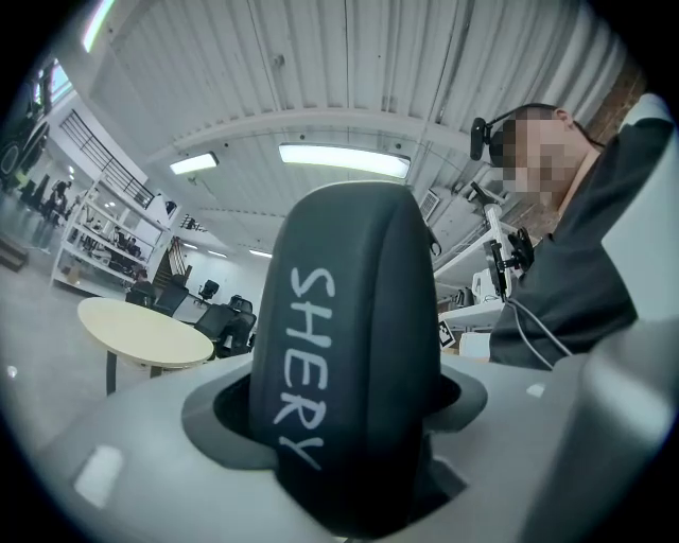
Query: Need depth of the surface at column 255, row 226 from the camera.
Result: 3.765 m
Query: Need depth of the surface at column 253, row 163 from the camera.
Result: 1.922 m
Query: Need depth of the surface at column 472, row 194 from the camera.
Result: 1.232 m
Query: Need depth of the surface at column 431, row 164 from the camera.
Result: 1.420 m
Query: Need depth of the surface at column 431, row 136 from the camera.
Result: 1.000 m
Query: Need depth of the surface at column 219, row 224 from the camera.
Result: 4.096 m
